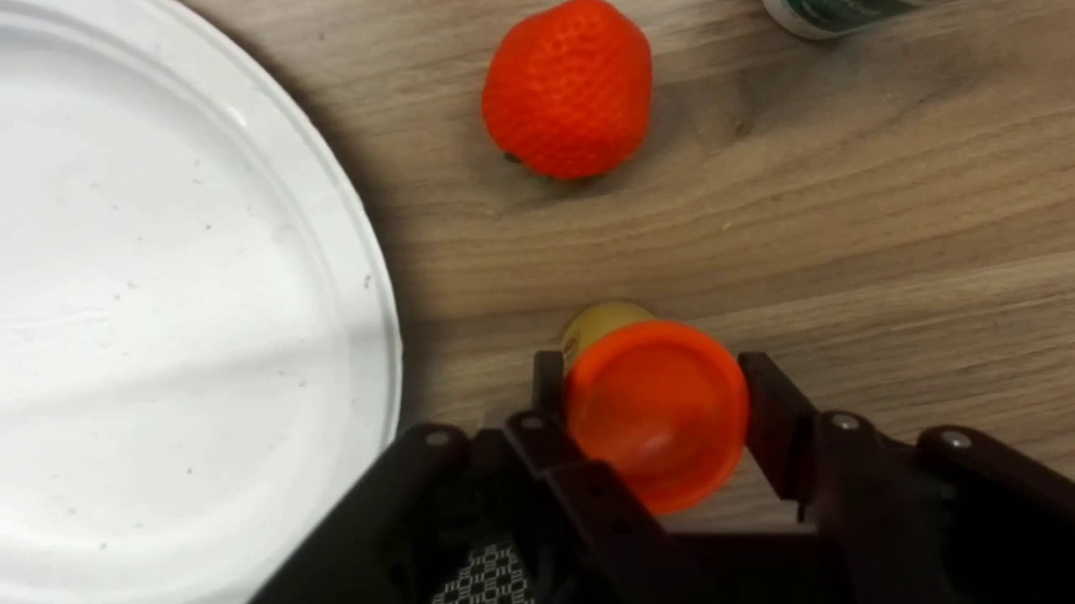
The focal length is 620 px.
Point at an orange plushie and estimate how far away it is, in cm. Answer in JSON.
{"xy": [571, 92], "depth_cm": 14.7}
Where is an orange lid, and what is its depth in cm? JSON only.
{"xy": [663, 419], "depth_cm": 15.6}
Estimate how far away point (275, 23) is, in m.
0.18
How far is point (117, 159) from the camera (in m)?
0.18
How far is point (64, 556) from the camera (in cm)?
21.5
